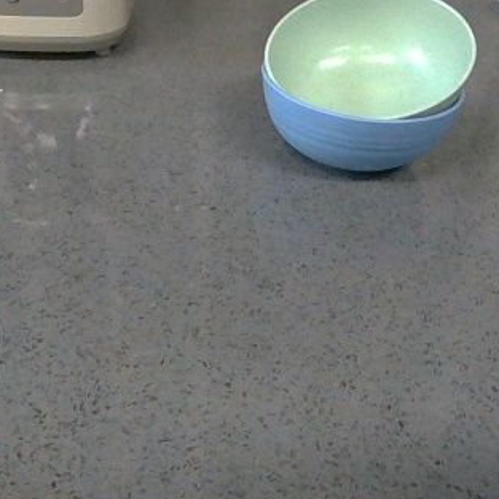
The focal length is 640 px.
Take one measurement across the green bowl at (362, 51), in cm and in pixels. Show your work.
Physical size ≈ 13.1 cm
Opposite edges: (267, 43), (474, 60)
Apparent size = √((474 - 267)² + (60 - 43)²) = 208 px
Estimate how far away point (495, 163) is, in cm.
45.1
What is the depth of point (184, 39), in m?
0.639
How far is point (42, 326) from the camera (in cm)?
29.9
